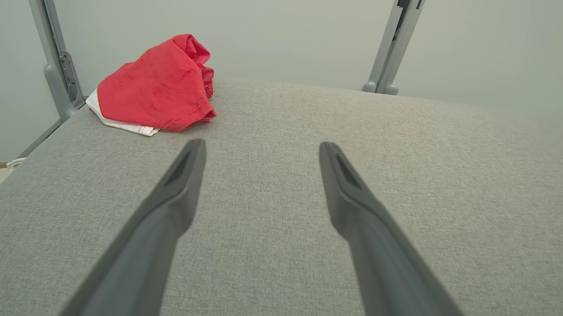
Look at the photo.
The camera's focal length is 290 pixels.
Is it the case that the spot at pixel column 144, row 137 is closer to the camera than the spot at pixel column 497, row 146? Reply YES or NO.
YES
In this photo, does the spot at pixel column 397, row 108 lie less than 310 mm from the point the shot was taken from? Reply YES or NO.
NO
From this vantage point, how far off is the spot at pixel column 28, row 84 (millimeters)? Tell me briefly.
About 635 mm.
